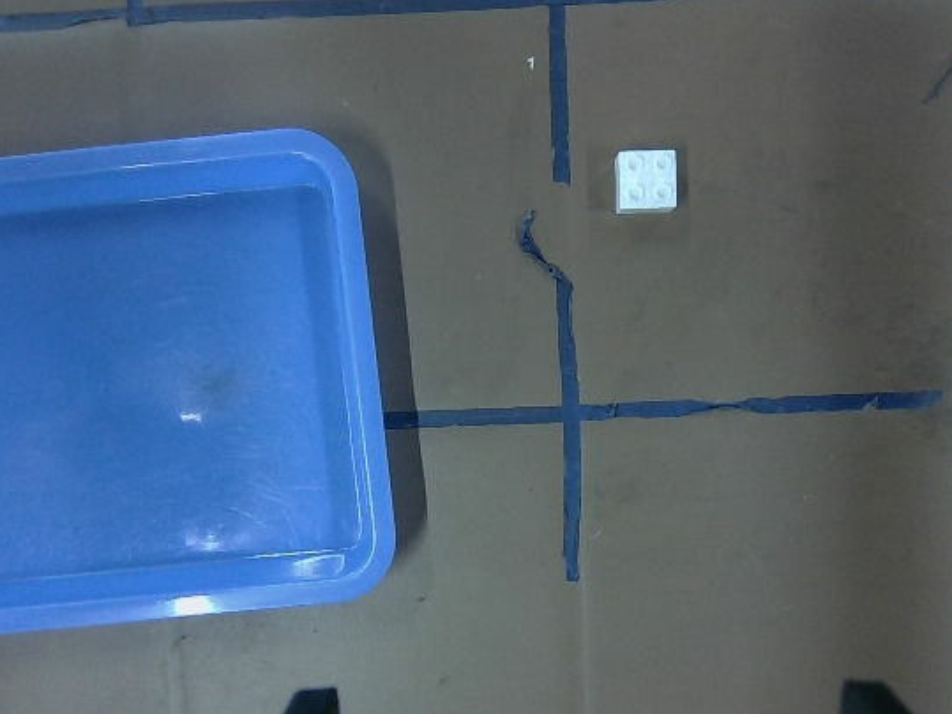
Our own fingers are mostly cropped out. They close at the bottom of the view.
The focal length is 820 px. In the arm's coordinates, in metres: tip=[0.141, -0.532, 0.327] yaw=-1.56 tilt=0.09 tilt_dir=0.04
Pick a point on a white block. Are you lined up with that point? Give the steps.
White block: at (645, 172)
Where the gripper would land: (549, 494)
Offset right in the image ~ 0.057 m
Offset up in the image ~ 0.181 m
Image right, in the arm's axes = (cos(yaw), sin(yaw)) = (cos(-1.56), sin(-1.56)) = (0.011, -1.000)
Image up, in the arm's axes = (-sin(yaw), cos(yaw)) = (1.000, 0.011)
Move = offset right * image right + offset up * image up = 0.057 * (0.011, -1.000) + 0.181 * (1.000, 0.011) = (0.182, -0.055) m
Goal = tip + move = (0.141, -0.532) + (0.182, -0.055) = (0.323, -0.587) m
Length of the move = sqrt(0.182**2 + (-0.055)**2) = 0.190 m
Lined up (within 0.02 m)? 0.190 >= 0.02, so no
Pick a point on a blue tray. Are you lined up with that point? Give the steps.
Blue tray: at (170, 419)
Where the gripper would land: (549, 494)
Offset right in the image ~ -0.223 m
Offset up in the image ~ 0.049 m
Image right, in the arm's axes = (cos(yaw), sin(yaw)) = (cos(-1.56), sin(-1.56)) = (0.011, -1.000)
Image up, in the arm's axes = (-sin(yaw), cos(yaw)) = (1.000, 0.011)
Move = offset right * image right + offset up * image up = -0.223 * (0.011, -1.000) + 0.049 * (1.000, 0.011) = (0.047, 0.224) m
Goal = tip + move = (0.141, -0.532) + (0.047, 0.224) = (0.188, -0.308) m
Length of the move = sqrt(0.047**2 + 0.224**2) = 0.229 m
Lined up (within 0.02 m)? 0.229 >= 0.02, so no
